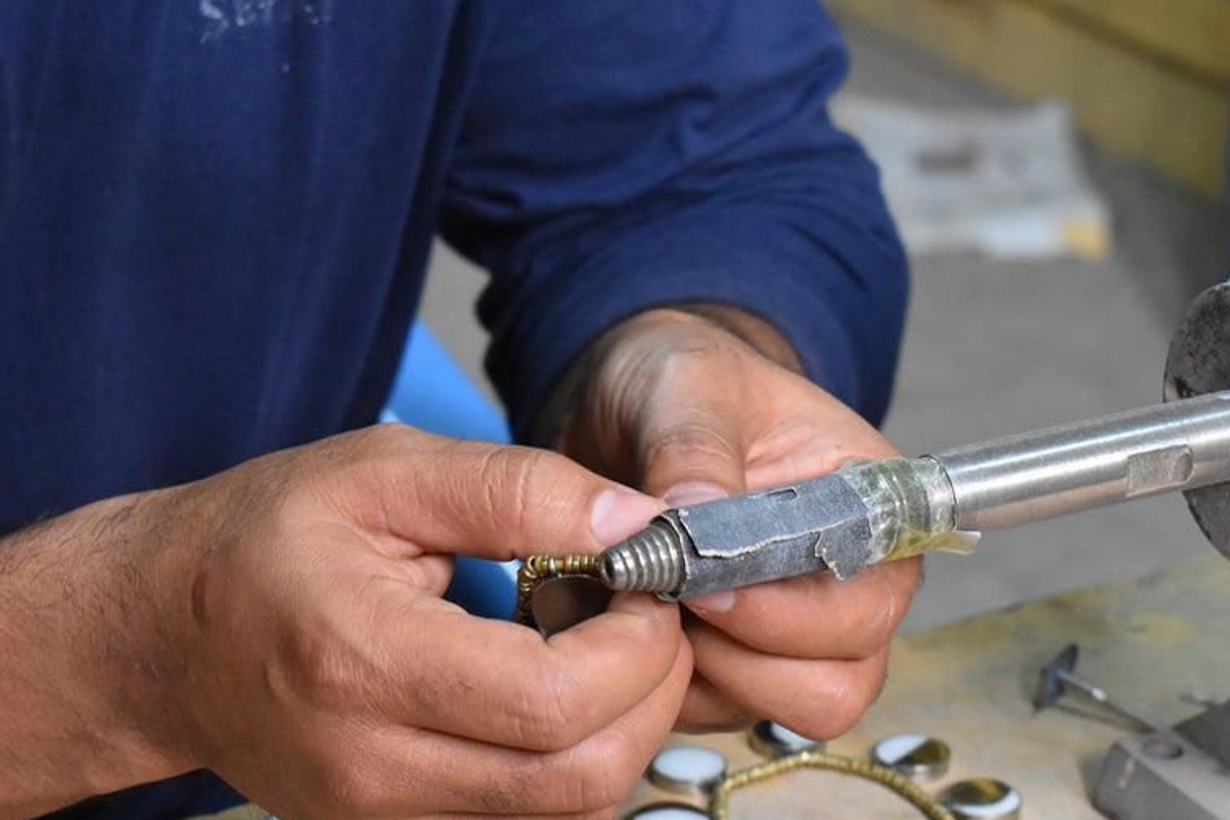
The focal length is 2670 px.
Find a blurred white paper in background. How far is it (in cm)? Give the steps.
Position in the image: (981, 178)
Edge pixels: (835, 121), (1108, 223)
Apparent span = sqrt((1108 - 835)**2 + (223 - 121)**2) = 291 px
Actual span ~ 28.0 cm
Depth = focal length * actual span / apparent span = 2670 * 28.0 / 291 = 256.9 cm
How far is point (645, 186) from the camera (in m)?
0.965
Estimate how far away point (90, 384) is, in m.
0.883
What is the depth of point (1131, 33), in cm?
258.9
